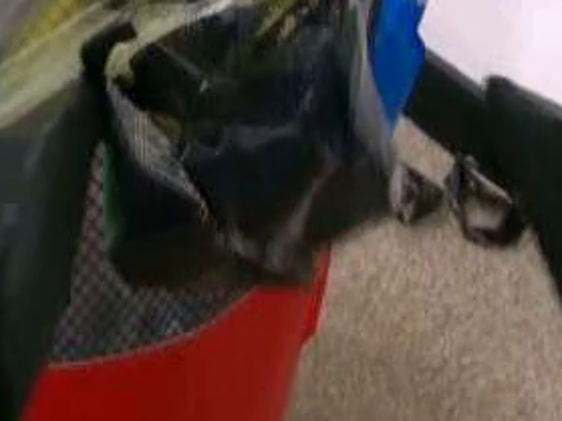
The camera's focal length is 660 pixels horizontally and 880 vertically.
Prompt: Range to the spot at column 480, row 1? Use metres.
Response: 0.50

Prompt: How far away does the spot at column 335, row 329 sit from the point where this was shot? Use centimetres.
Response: 43

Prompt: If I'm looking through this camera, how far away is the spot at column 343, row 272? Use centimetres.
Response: 45

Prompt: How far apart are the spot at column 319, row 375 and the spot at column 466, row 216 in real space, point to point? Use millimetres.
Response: 163

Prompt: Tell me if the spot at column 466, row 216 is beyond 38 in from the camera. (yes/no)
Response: no

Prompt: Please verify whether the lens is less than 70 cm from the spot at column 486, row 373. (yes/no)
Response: yes

